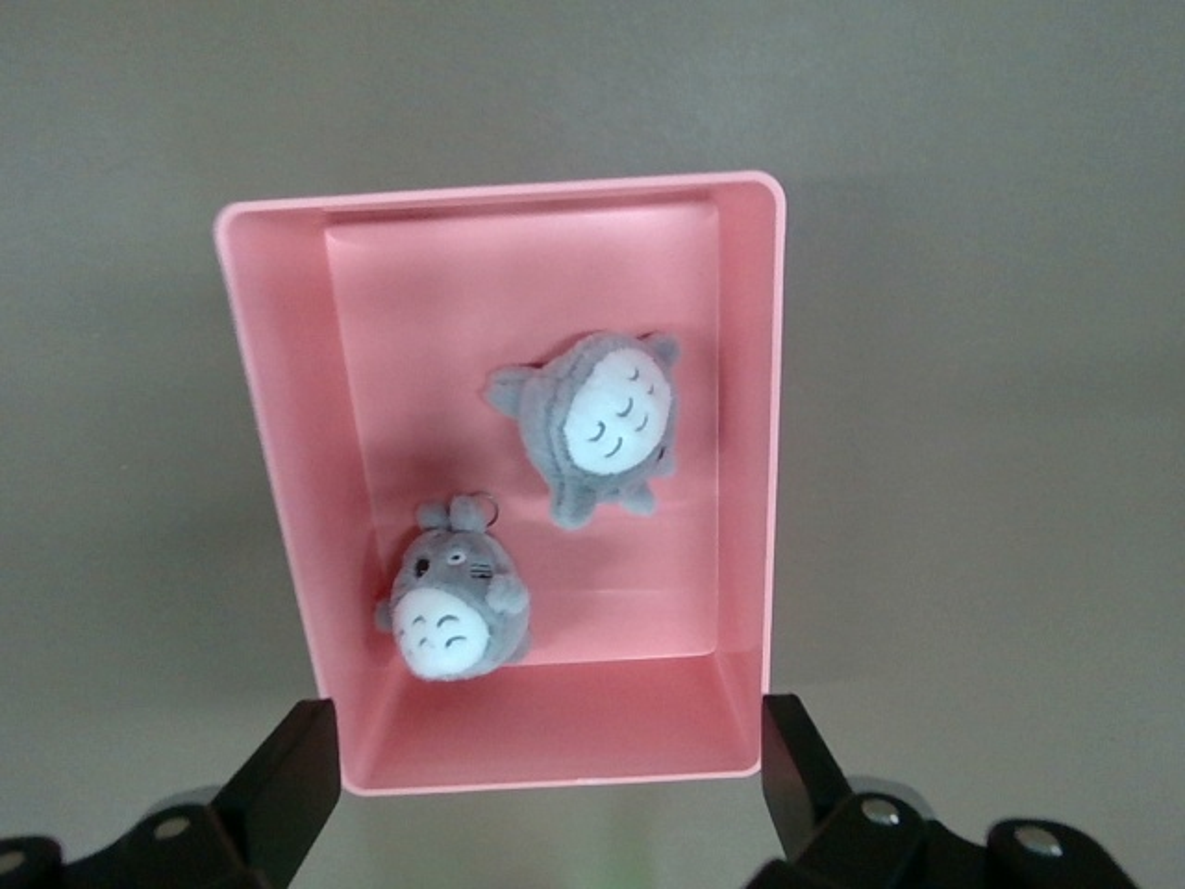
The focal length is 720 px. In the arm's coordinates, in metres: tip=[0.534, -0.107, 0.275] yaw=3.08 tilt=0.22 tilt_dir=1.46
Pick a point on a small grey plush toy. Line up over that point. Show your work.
Small grey plush toy: pixel (595, 412)
Going straight down, the gripper lands at: (574, 433)
Gap right in the picture ~ 0.010 m
Gap up in the picture ~ 0.010 m
Picture right, in the arm's axes = (cos(yaw), sin(yaw)) = (cos(3.08), sin(3.08)) = (-0.998, 0.062)
Picture up, in the arm's axes = (-sin(yaw), cos(yaw)) = (-0.062, -0.998)
Move = gap right * picture right + gap up * picture up = 0.010 * (-0.998, 0.062) + 0.010 * (-0.062, -0.998) = (-0.011, -0.009) m
New position = tip + move = (0.534, -0.107) + (-0.011, -0.009) = (0.523, -0.116) m
Distance to move = sqrt((-0.011)**2 + (-0.009)**2) = 0.014 m
Lined up before moving (within 0.02 m)? 0.014 < 0.02, so yes
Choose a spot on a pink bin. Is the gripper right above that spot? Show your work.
Pink bin: pixel (380, 304)
Going straight down, the gripper lands at: (574, 433)
Gap right in the picture ~ -0.112 m
Gap up in the picture ~ 0.053 m
Picture right, in the arm's axes = (cos(yaw), sin(yaw)) = (cos(3.08), sin(3.08)) = (-0.998, 0.062)
Picture up, in the arm's axes = (-sin(yaw), cos(yaw)) = (-0.062, -0.998)
Move = gap right * picture right + gap up * picture up = -0.112 * (-0.998, 0.062) + 0.053 * (-0.062, -0.998) = (0.108, -0.060) m
New position = tip + move = (0.534, -0.107) + (0.108, -0.060) = (0.642, -0.167) m
Distance to move = sqrt(0.108**2 + (-0.060)**2) = 0.124 m
Lined up (within 0.02 m)? 0.124 >= 0.02, so no
